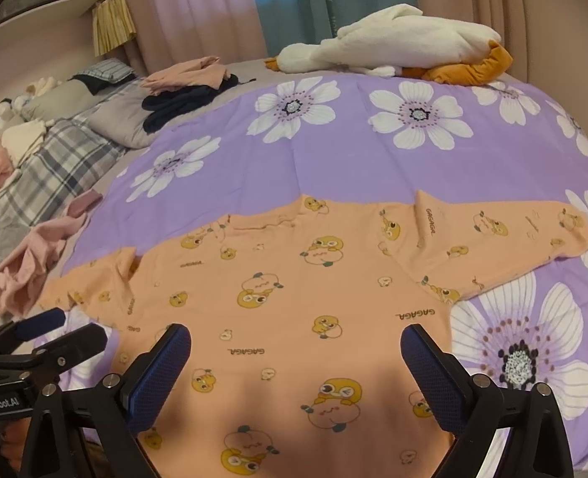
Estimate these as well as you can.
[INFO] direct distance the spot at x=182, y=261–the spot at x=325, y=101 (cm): 47.4
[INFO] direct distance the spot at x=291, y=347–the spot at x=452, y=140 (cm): 46.3
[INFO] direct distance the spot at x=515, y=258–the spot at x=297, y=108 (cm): 54.5
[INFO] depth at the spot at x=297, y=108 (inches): 22.4
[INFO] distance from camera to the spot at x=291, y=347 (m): 0.209
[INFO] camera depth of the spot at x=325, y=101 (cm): 54.8
